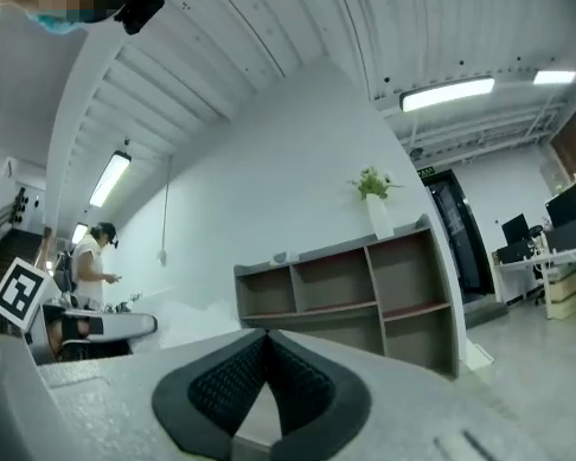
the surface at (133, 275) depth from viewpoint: 1.593 m
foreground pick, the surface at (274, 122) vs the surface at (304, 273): the surface at (304, 273)
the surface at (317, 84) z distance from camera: 1.131 m
